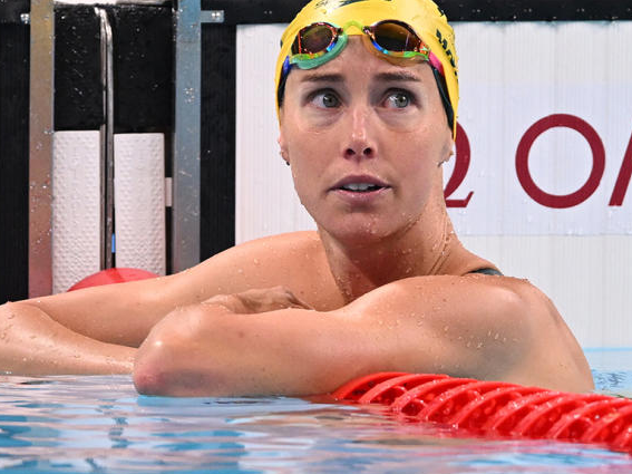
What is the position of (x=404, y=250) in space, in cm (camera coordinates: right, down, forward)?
(22, 3, 704)

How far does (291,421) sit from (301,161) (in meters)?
1.02

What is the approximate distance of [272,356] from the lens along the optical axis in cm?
636

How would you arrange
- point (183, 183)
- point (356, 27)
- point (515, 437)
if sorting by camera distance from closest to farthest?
point (515, 437) < point (356, 27) < point (183, 183)

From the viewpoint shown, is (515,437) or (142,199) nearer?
(515,437)

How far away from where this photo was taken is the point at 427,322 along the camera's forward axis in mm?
6600

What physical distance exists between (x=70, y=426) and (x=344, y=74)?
51.0 inches

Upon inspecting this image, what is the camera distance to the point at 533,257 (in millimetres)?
12468

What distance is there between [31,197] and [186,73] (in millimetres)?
907

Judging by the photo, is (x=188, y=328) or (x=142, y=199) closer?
(x=188, y=328)

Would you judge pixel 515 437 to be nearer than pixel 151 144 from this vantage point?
Yes

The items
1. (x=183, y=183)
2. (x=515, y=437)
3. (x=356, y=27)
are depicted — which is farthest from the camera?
(x=183, y=183)

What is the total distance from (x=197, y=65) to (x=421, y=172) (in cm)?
610

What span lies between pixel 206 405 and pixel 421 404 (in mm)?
529

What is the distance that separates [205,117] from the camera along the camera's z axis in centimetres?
1273

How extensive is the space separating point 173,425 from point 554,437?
0.81 meters

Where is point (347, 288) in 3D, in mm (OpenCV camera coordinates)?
(80, 132, 7288)

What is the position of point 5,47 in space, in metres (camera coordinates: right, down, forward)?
(-1.41, -0.86, 12.90)

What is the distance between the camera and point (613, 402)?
5.92 metres

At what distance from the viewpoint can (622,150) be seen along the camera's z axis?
12.4m

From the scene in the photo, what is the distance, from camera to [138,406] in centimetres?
653

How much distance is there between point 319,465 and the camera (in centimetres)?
488

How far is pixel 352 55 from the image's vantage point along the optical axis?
677 centimetres
